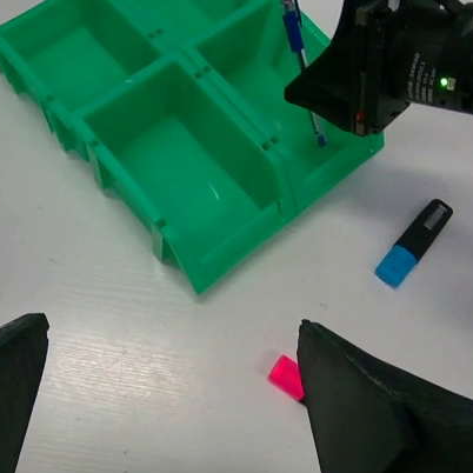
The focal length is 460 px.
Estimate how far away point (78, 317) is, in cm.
41.6
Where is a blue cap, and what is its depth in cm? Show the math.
Location: (398, 264)
Edges: (384, 282), (408, 251)
Size in pixels = √((408 − 384)² + (282 − 251)²) = 39 px
Actual size ≈ 3.6 cm
Distance = focal length × actual size ÷ size in pixels = 460 × 3.6 ÷ 39 = 42.5 cm
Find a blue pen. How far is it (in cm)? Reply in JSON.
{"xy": [294, 19], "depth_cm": 35.6}
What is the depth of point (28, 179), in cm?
45.7
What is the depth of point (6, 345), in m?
0.12
